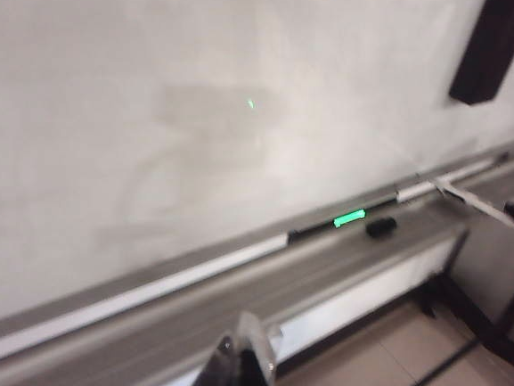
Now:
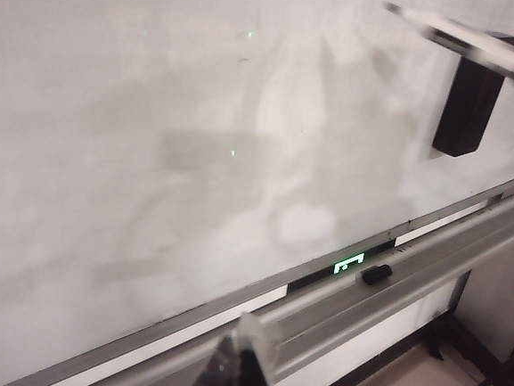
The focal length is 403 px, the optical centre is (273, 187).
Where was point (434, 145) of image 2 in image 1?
[450, 93]
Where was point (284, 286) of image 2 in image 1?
[285, 236]
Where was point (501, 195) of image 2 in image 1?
[507, 154]
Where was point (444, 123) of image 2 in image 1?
[462, 70]
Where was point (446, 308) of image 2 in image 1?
[441, 268]
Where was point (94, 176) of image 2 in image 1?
[88, 102]
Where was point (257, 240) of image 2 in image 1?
[261, 184]
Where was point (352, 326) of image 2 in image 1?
[353, 276]
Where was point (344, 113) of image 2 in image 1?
[358, 50]
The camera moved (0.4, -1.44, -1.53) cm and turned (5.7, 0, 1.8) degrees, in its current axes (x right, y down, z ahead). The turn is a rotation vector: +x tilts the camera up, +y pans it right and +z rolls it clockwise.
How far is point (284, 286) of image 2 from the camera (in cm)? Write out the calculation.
Match in image 1: (285, 236)
Lens distortion: small
Without the rotation = (285, 236) rotated by (-5.7, 0, -1.8) degrees = (287, 277)
Disparity in y = 277 - 286 = -9 px, too small to triangulate
Estimated depth ≈ 40.8 cm
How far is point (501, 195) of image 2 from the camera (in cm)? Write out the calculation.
Match in image 1: (507, 154)
Lens distortion: small
Without the rotation = (507, 154) rotated by (-5.7, 0, -1.8) degrees = (506, 187)
Disparity in y = 187 - 195 = -8 px, too small to triangulate
Estimated depth ≈ 64.4 cm
